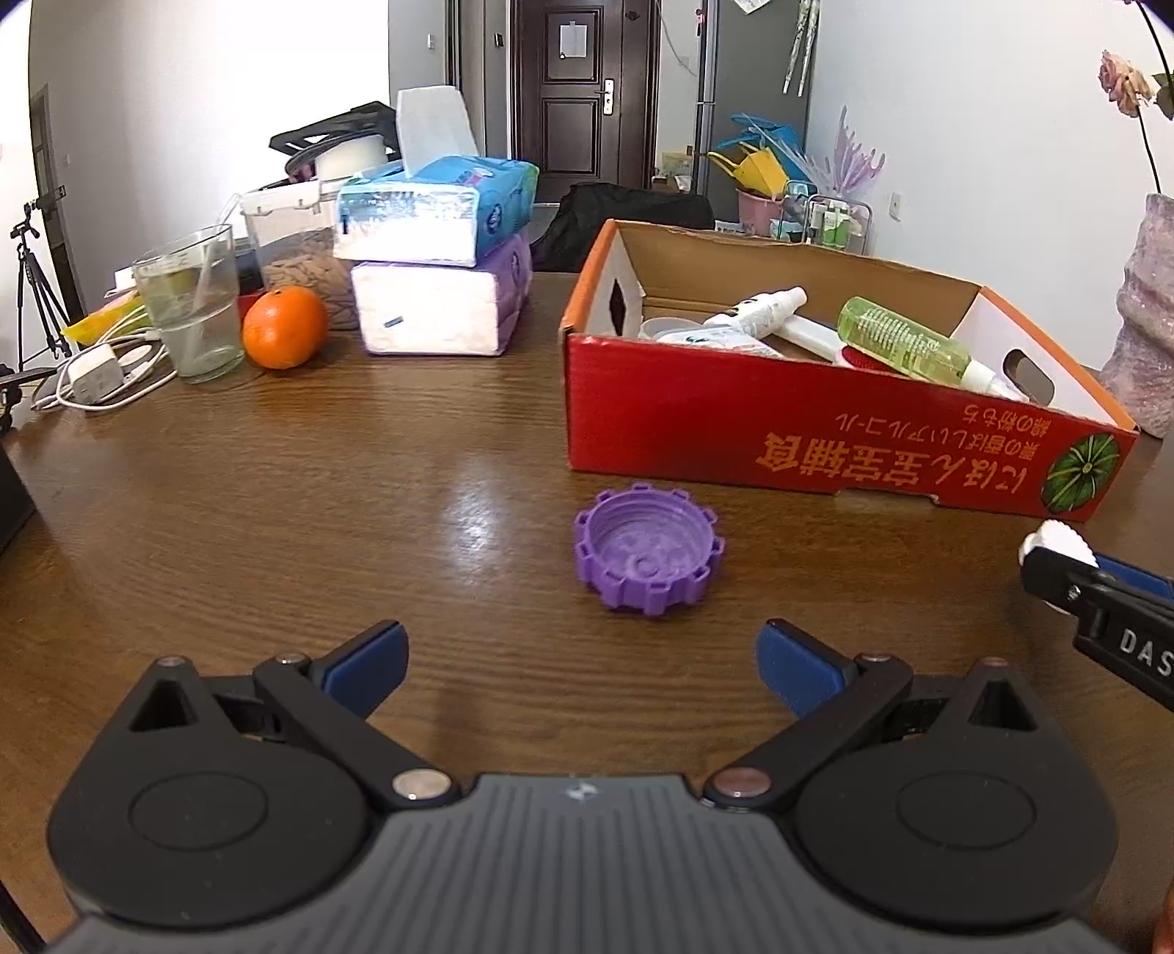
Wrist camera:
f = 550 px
If you cut out the purple cap at (x=650, y=548) and the white cap at (x=980, y=379) and pasted them in a row reversing their left-to-right order, which would be leftmost, the purple cap at (x=650, y=548) or the white cap at (x=980, y=379)? Answer: The white cap.
For someone opposite the camera, to bring the purple cap at (x=650, y=548) closer to the white cap at (x=980, y=379), should I say move it to your right or left? Answer: Left.
If this photo were rotated 180 degrees, which would then sit nearer the bottom edge, the white cap at (x=980, y=379) or the purple cap at (x=650, y=548)? Answer: The white cap.
